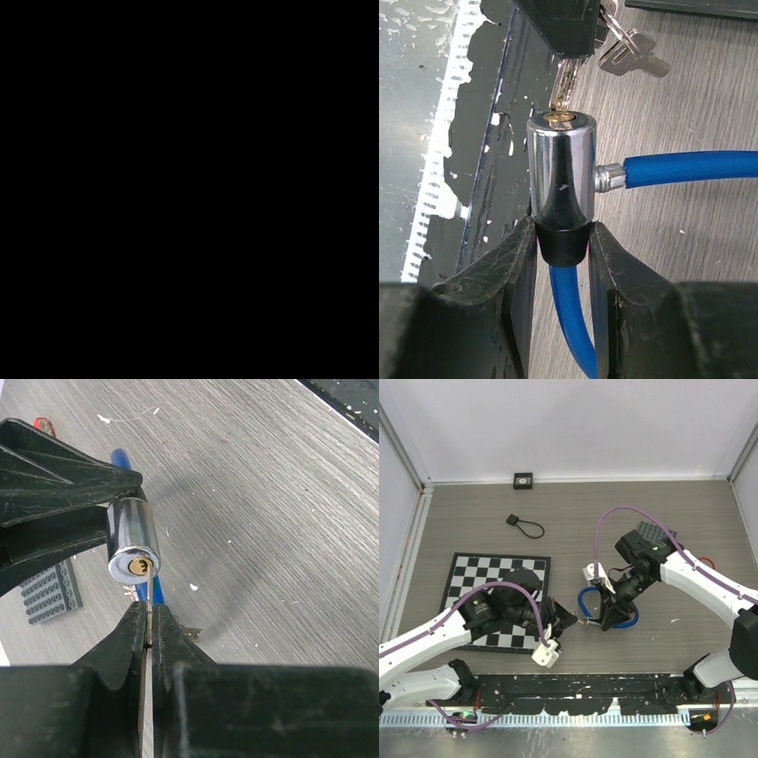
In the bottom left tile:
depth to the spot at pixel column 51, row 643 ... 567 mm
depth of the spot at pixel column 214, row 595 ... 340 mm
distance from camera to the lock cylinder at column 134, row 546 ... 156 mm
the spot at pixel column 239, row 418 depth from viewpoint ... 300 mm
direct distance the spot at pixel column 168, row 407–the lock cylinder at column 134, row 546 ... 245 mm
